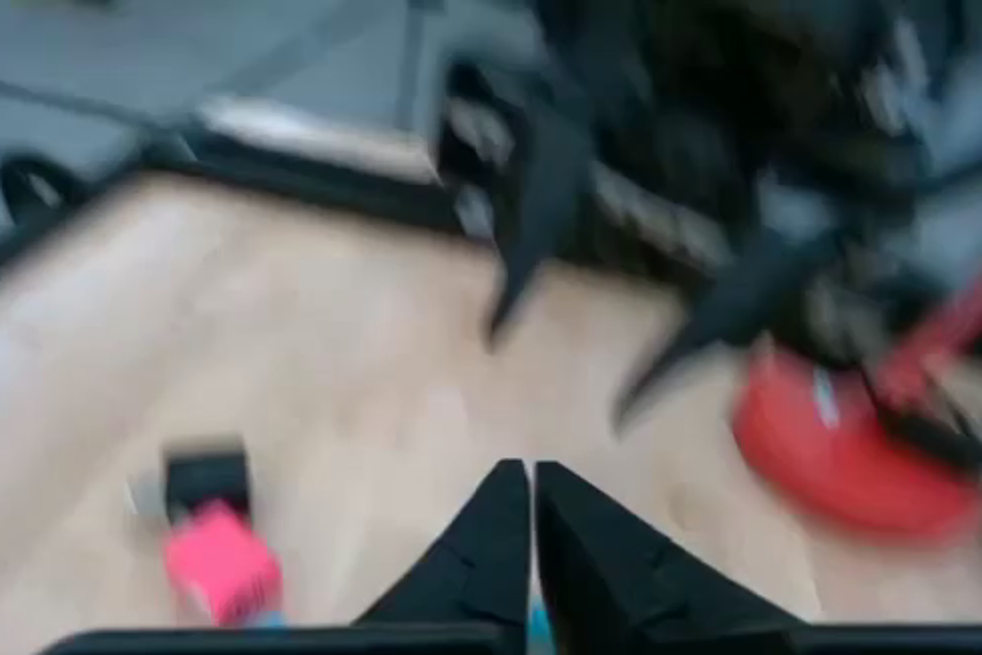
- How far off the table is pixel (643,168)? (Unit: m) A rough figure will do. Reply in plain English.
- It's 0.19 metres up.
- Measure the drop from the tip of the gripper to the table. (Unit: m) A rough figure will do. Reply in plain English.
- The drop is 0.20 metres.
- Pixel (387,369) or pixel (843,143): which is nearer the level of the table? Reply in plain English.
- It's pixel (387,369).
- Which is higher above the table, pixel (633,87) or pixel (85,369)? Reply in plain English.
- Pixel (633,87) is higher.
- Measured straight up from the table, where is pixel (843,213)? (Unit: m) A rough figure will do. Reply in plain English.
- It's 0.20 metres up.
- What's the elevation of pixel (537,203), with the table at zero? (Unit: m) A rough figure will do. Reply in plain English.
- It's 0.19 metres up.
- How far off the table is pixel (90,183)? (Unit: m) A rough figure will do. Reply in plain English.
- It's 0.02 metres up.
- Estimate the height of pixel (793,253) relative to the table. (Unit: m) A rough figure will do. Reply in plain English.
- Its height is 0.19 metres.
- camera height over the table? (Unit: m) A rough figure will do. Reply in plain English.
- The camera is at 0.28 metres.
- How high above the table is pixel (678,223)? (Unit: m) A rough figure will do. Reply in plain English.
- It's 0.18 metres up.
